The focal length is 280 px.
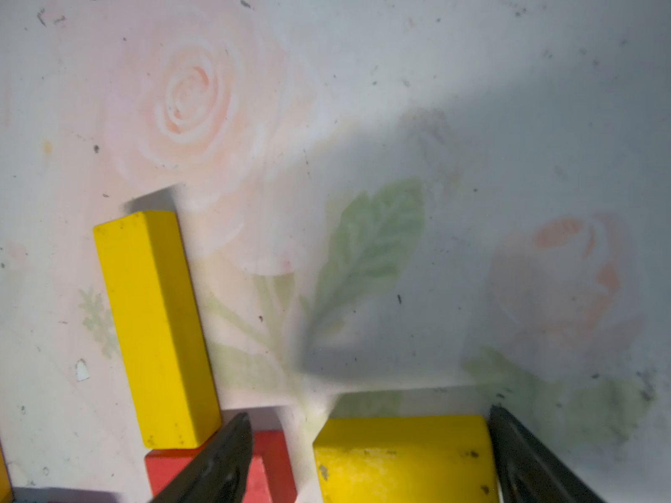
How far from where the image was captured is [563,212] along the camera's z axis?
0.079 metres

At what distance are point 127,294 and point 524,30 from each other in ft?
0.543

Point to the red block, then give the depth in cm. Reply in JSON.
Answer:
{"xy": [269, 462], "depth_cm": 10.8}

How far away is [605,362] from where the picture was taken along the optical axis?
7.8 cm

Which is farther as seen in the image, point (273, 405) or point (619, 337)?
point (273, 405)

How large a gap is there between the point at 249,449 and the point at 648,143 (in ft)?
0.479

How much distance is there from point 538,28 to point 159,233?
0.477 feet

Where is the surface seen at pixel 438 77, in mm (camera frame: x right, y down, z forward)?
(33, -52, 89)

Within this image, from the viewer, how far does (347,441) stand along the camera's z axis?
96 millimetres

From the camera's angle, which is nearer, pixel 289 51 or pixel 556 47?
pixel 556 47

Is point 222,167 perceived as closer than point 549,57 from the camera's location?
No

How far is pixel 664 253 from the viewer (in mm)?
71

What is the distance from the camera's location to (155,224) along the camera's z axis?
0.391 feet

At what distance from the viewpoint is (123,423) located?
153 mm

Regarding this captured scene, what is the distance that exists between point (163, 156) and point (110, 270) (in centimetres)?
4.9

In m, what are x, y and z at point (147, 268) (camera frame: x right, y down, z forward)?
(-0.073, 0.007, 0.118)

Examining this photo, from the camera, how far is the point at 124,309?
0.407 feet

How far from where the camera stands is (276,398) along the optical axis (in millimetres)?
119

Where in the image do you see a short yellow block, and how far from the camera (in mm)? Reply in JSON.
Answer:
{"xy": [406, 457], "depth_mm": 86}
